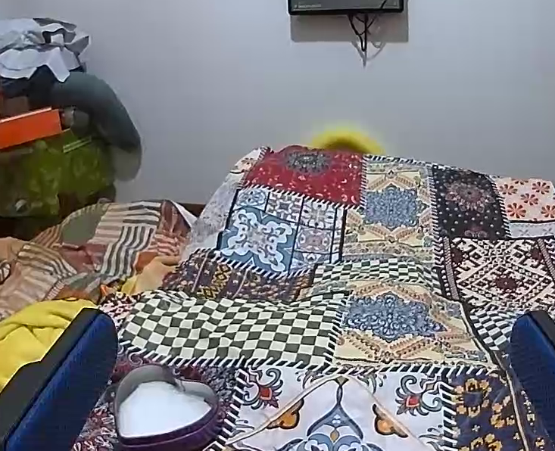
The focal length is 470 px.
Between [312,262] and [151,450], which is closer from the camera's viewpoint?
[151,450]

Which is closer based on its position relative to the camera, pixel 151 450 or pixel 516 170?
pixel 151 450

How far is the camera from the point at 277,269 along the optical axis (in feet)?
2.58

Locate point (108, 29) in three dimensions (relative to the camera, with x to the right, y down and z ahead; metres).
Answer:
(-0.726, -0.807, 1.762)

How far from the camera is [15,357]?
1.849 ft

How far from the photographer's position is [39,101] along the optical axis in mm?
1555

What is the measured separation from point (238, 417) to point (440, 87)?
1411 millimetres

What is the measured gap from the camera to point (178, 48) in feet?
5.64

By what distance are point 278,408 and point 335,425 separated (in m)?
0.06

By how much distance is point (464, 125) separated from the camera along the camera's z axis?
5.062 feet

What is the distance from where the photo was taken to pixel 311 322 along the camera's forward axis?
516 millimetres

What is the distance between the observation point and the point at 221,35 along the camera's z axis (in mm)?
1652

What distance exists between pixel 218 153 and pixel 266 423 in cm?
153.8

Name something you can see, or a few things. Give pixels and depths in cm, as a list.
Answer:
- purple heart-shaped tin (167, 412): 40.3 cm
- patchwork bedspread (400, 230): 83.5 cm
- yellow blanket (22, 336): 59.8 cm

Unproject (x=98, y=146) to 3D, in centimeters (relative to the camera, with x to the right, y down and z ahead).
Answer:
(-75.5, -31.8, 184.3)

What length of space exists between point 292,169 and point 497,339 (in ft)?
1.90

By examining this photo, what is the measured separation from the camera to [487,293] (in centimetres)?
67.8

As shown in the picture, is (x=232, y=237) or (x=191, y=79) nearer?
(x=232, y=237)
